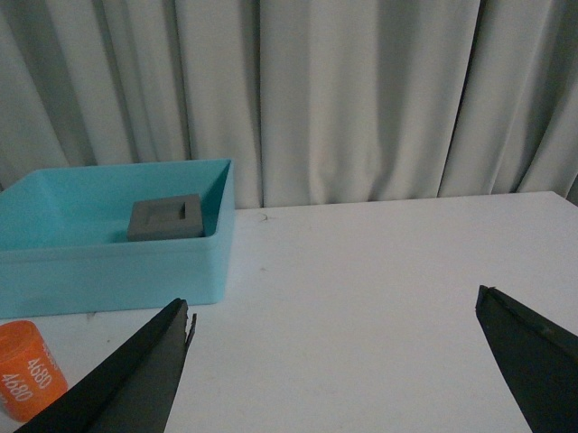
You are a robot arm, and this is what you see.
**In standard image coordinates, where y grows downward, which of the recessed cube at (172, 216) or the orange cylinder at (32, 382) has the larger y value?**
the orange cylinder

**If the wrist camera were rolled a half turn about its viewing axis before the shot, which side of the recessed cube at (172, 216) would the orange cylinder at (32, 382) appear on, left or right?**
right

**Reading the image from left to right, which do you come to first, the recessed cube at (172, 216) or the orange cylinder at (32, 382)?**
the orange cylinder

